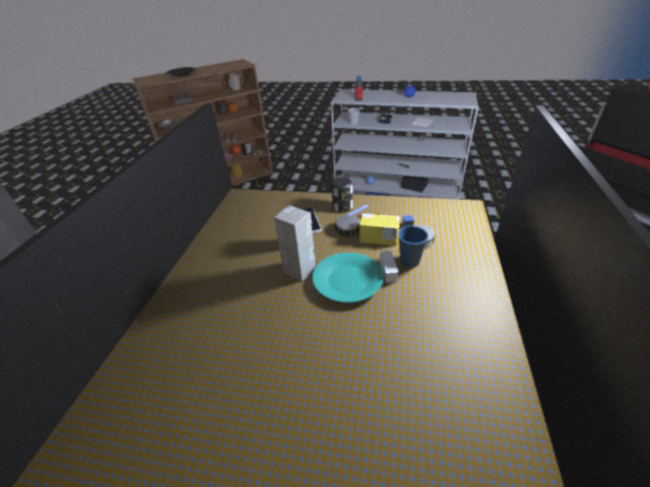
depth of the box at pixel (296,241)
Answer in a sentence.
The distance between the lens and the box at pixel (296,241) is 95.1 cm.
i need the depth for the plate at pixel (347,277)
Answer in a sentence.
The plate at pixel (347,277) appears at a camera distance of 103.9 cm.
How far away from the viewer does the block at pixel (388,266) sit? Answer in a sentence.
Along the camera's viewing axis, the block at pixel (388,266) is 101.6 cm out.
Give me the range from the camera to point (312,252). Tell me briefly.
The image puts point (312,252) at a depth of 103.2 cm.
What distance separates point (536,136) from the camera? Answer in a sentence.
The estimated depth of point (536,136) from the camera is 106.9 cm.
how far away is point (96,397) from the camera in this shot
Tell me briefly.
Point (96,397) is at a depth of 79.6 cm.
